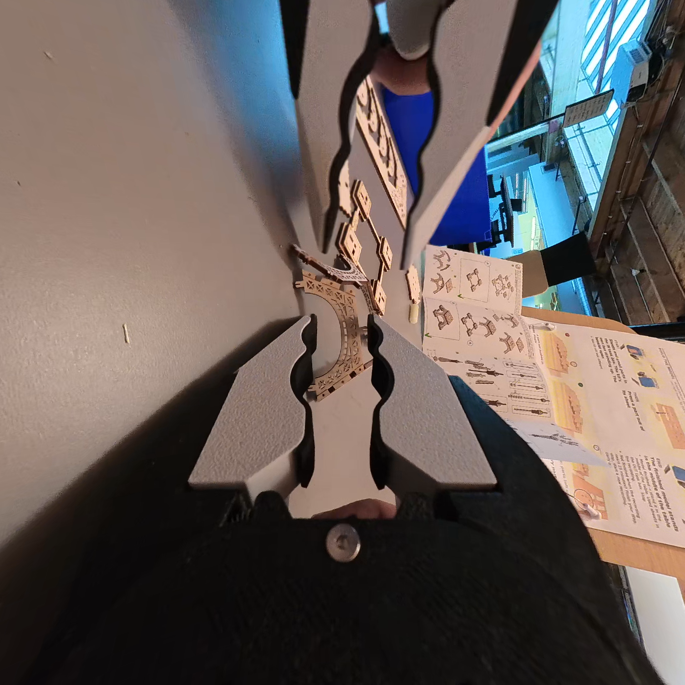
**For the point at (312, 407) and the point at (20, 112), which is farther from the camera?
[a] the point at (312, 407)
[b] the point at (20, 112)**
a

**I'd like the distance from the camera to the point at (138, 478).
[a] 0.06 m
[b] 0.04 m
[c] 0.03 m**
a

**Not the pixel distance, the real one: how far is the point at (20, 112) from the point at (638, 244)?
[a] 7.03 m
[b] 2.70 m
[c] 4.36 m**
a

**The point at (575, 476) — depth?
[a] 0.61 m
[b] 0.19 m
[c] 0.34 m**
c

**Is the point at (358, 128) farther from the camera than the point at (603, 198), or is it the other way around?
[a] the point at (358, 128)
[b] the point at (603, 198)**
b

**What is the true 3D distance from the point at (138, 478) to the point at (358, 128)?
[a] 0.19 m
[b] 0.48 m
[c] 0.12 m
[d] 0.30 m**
d

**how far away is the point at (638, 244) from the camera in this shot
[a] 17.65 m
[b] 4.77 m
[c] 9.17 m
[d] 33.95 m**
b

